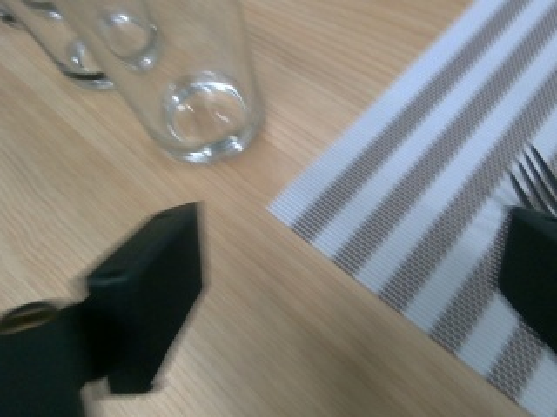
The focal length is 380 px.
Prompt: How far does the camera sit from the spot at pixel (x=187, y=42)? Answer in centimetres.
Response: Roughly 12.8 centimetres

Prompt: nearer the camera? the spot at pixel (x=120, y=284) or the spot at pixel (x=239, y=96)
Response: The spot at pixel (x=120, y=284)

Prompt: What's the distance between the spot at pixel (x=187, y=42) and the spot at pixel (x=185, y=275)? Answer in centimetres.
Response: Roughly 8.3 centimetres

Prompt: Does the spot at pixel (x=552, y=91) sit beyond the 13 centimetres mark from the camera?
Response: Yes

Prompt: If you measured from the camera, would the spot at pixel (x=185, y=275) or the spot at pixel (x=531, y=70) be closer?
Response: The spot at pixel (x=185, y=275)

